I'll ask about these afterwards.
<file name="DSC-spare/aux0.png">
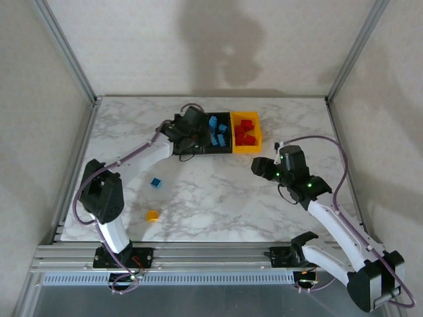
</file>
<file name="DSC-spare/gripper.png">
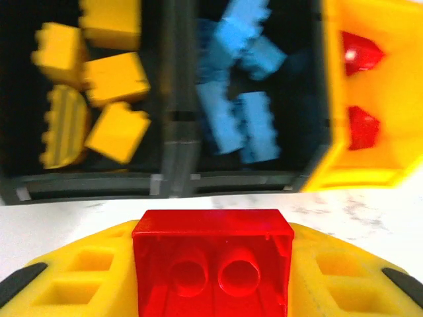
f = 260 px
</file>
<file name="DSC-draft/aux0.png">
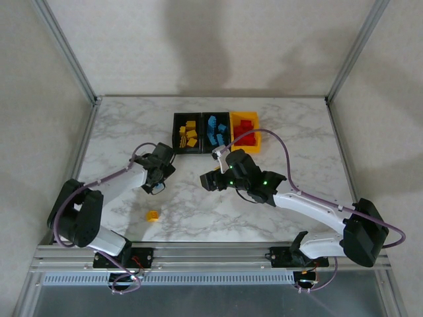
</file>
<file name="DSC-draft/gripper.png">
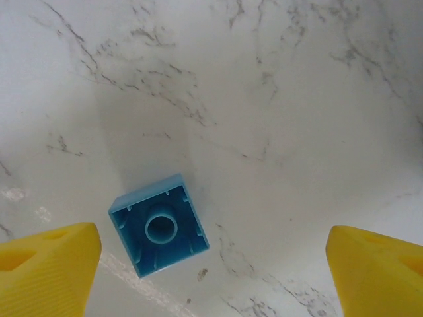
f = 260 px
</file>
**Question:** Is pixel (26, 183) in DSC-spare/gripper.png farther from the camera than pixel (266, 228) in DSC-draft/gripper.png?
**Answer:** Yes

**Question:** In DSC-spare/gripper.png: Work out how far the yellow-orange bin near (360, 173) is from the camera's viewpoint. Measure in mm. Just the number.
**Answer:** 249

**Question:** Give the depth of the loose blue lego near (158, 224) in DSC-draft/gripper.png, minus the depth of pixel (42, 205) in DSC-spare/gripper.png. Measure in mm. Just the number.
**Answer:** -99

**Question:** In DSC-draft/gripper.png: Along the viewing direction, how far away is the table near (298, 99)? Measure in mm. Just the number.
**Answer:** 132

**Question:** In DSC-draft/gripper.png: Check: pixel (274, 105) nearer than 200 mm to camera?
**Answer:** Yes

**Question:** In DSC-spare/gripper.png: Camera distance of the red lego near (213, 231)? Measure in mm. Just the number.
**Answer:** 76

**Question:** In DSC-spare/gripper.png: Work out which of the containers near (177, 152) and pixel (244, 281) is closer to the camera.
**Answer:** pixel (244, 281)

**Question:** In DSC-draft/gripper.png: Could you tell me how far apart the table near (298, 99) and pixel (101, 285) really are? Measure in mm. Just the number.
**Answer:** 135

